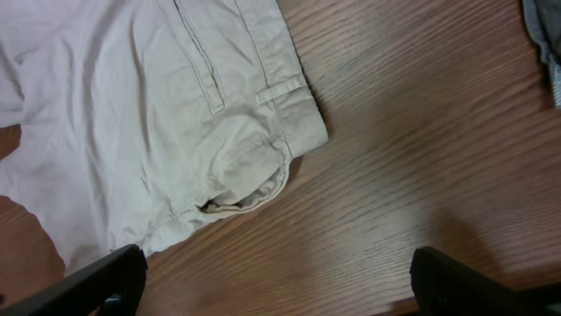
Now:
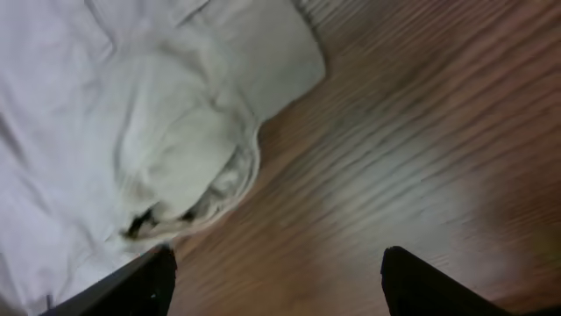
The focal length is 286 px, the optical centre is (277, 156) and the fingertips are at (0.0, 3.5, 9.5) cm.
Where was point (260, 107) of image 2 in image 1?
[294, 150]
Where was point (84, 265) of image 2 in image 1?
[162, 227]
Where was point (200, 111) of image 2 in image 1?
[264, 147]
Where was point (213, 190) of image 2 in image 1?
[258, 191]
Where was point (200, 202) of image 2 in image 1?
[248, 197]
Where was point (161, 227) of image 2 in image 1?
[223, 208]
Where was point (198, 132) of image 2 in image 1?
[261, 157]
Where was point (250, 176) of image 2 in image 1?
[281, 185]
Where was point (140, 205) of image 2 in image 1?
[215, 192]
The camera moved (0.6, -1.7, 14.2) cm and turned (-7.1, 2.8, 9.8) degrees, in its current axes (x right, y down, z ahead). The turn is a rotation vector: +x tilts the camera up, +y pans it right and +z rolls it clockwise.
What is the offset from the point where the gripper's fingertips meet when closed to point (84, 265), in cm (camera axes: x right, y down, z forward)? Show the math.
Same point in image 1: (162, 227)
Lens distortion: small
Corrected for the turn = (162, 227) rotated by (7.1, -2.8, -9.8) degrees = (160, 211)
Parallax in x = 160 - 84 = 76 px
Pixels from centre = 160 - 277 = -117 px
Depth = (focal length * move right - pixels from centre * move ahead) / parallax = (286 * 0.6 - (-117) * 14.2) / 76 = (171.6 - (-1661.4)) / 76 = 1833 / 76 = 24.1 cm
Right of the camera ≈ -16.5 cm
Down from the camera ≈ 9.3 cm
From the fingertips = (right, down, depth) - fingertips = (-16.5, 9.3, 24.1) - (0.0, 3.5, 9.5) = (-16.5, 5.8, 14.6) cm
Between the fingers? no
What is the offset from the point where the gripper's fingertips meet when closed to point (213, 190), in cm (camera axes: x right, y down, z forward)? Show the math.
Same point in image 1: (258, 191)
Lens distortion: small
Corrected for the turn = (258, 191) rotated by (7.1, -2.8, -9.8) degrees = (247, 160)
Parallax in x = 247 - 213 = 34 px
Pixels from centre = 247 - 277 = -30 px
Depth = (focal length * move right - pixels from centre * move ahead) / parallax = (286 * 0.6 - (-30) * 14.2) / 34 = (171.6 - (-426)) / 34 = 597.6 / 34 = 17.6 cm
Right of the camera = (x - centre x) * depth / focal length = (213 - 277) * 17.6 / 286 = -3.9 cm
Down from the camera = (y - centre y) * depth / focal length = (190 - 156) * 17.6 / 286 = 2.1 cm
From the fingertips = (right, down, depth) - fingertips = (-3.9, 2.1, 17.6) - (0.0, 3.5, 9.5) = (-3.9, -1.4, 8.1) cm
Between the fingers? no
